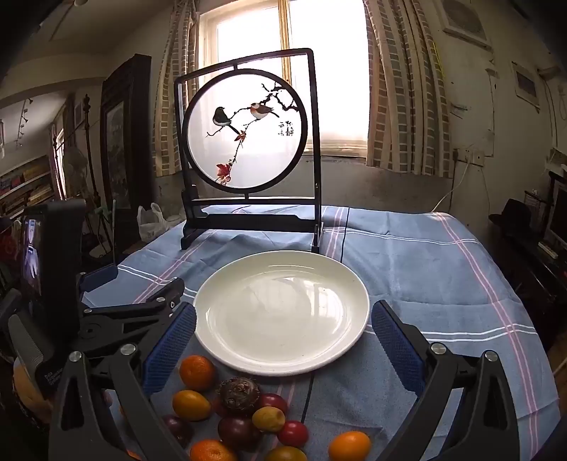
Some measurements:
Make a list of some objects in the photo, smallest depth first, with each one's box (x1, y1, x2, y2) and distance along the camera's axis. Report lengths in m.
- brown round fruit: [252, 406, 286, 433], 0.139 m
- brown round fruit: [172, 390, 211, 421], 0.156 m
- brown round fruit: [218, 378, 260, 415], 0.161 m
- red cherry tomato: [257, 393, 288, 414], 0.171 m
- brown round fruit: [179, 355, 216, 392], 0.193 m
- white oval plate: [194, 251, 370, 376], 0.310 m
- white plastic bag: [137, 202, 168, 243], 1.151 m
- dark wooden cabinet: [100, 54, 153, 252], 1.188 m

